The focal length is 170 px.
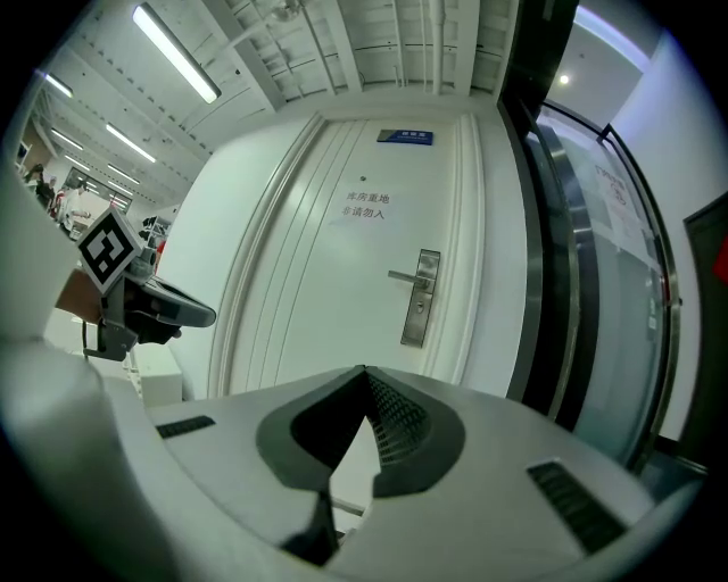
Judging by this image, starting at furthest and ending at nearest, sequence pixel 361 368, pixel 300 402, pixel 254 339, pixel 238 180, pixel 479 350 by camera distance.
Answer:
pixel 238 180
pixel 254 339
pixel 479 350
pixel 361 368
pixel 300 402

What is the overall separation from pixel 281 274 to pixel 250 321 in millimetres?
262

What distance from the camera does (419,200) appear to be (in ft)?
2.12

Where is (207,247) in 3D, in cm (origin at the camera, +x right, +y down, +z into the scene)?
(-95.8, -23.6, 80.7)

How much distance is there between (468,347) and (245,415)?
557mm

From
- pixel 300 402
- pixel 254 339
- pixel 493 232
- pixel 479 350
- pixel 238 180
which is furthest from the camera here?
pixel 238 180

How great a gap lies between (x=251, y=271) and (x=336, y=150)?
0.80 metres

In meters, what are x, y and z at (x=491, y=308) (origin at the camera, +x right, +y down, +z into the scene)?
(0.405, 0.072, 0.481)

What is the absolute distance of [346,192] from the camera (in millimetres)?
727

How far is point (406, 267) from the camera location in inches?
23.61

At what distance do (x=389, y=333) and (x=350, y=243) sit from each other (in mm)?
370

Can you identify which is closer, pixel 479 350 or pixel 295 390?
pixel 295 390

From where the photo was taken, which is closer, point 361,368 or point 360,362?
point 361,368

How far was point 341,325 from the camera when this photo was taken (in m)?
0.60

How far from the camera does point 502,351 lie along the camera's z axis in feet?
1.46

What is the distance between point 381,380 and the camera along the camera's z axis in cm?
8.7

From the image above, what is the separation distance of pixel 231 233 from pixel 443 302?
1.07 metres

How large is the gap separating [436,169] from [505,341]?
751 millimetres

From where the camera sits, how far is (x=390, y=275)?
602 mm

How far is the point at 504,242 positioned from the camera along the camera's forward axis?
0.51 m

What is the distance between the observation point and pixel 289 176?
31.74 inches

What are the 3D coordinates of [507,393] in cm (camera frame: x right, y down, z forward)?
(45.8, 34.9, 40.8)
